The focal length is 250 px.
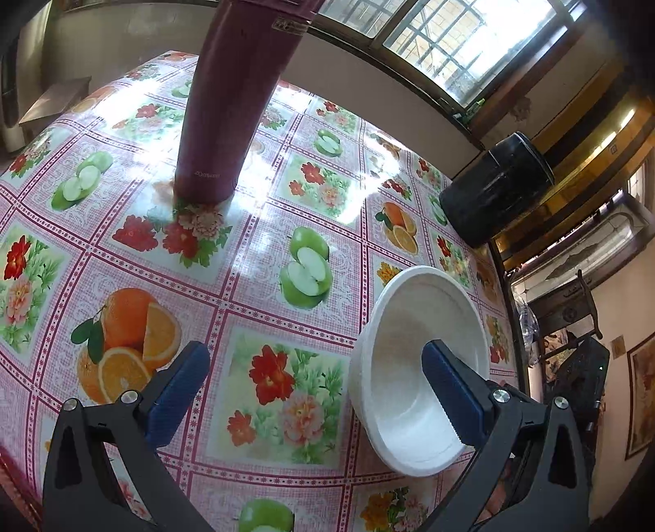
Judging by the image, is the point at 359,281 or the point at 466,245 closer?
the point at 359,281

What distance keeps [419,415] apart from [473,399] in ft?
0.439

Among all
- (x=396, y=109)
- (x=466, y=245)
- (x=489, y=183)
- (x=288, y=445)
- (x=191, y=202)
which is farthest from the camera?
(x=396, y=109)

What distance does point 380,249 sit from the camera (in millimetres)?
297

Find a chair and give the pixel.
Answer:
(569, 311)

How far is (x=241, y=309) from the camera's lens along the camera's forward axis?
0.184 meters

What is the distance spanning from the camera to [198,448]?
12.0 cm

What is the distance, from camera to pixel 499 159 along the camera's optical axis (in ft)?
1.137

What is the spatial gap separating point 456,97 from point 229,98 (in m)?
1.476

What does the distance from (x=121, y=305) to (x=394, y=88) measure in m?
1.227

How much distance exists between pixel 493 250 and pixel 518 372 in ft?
1.026

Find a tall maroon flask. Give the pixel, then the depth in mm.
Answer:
(229, 102), 136 mm

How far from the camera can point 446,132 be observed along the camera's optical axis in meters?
1.025

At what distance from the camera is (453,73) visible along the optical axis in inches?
35.64

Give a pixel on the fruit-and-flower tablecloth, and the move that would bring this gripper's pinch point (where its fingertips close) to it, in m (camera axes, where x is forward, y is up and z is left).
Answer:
[262, 311], offset (0.060, 0.002, 0.040)

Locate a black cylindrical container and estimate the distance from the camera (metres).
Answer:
[495,188], 0.368 metres

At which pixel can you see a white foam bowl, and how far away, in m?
(405,327), 0.208 m

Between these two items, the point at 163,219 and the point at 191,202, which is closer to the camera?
the point at 163,219

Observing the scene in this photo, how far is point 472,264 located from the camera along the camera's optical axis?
422mm

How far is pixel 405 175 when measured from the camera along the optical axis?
45.3 centimetres

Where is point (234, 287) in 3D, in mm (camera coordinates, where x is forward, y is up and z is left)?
(189, -15, 62)

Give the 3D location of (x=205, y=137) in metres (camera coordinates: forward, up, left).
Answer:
(0.156, 0.097, 0.081)
